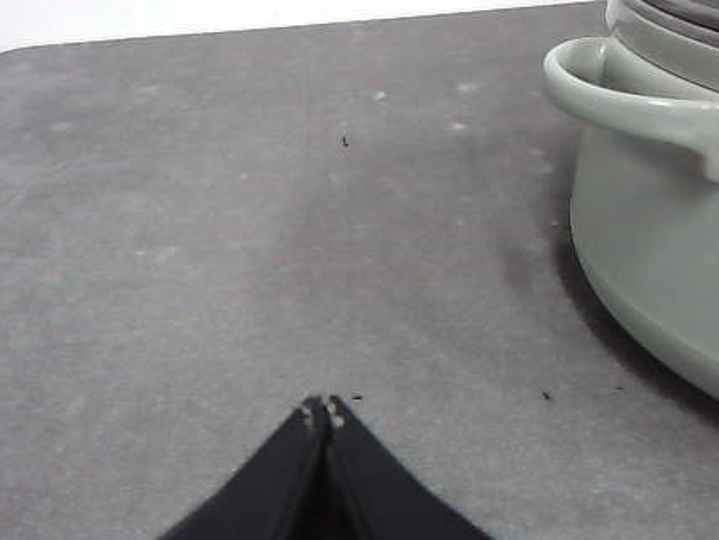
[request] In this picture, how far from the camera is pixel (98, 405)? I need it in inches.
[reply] 12.2
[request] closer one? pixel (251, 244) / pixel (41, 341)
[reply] pixel (41, 341)
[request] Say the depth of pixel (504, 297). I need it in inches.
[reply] 14.1
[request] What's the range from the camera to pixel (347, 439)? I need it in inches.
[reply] 4.4
